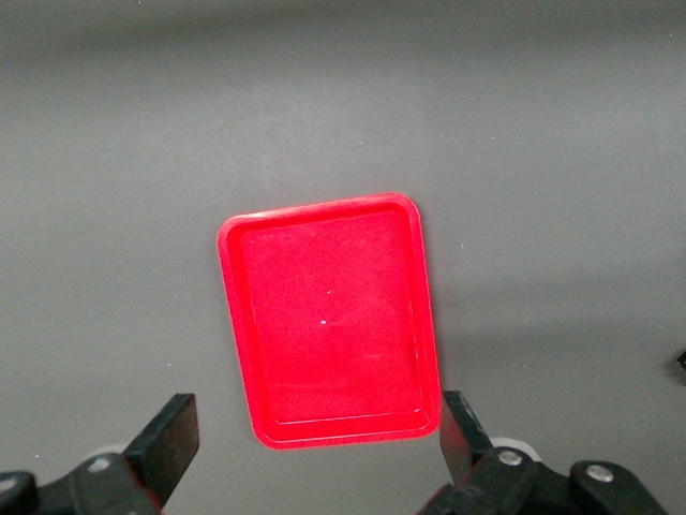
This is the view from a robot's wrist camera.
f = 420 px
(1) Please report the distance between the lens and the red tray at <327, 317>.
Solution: ~57.6 cm
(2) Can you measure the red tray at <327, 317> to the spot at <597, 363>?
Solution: ~37.1 cm
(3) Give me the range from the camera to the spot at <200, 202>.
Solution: ~56.8 cm
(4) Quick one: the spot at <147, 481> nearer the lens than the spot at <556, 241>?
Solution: yep
